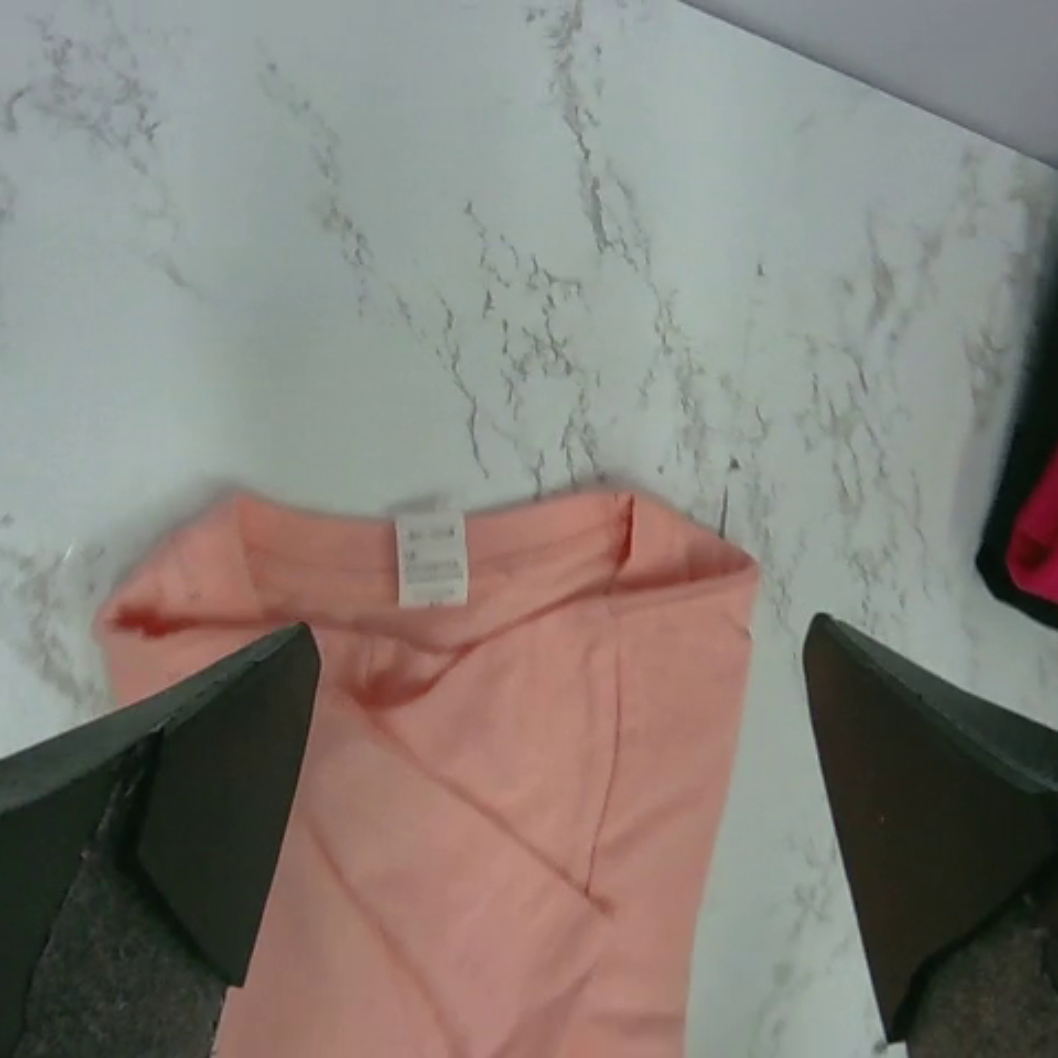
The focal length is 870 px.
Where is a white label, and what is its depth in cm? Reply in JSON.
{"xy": [433, 560], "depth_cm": 31.9}
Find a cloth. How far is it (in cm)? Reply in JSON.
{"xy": [512, 799], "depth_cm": 34.7}
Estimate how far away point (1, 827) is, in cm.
6.7
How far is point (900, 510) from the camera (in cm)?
41.9
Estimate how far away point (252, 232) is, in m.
0.278
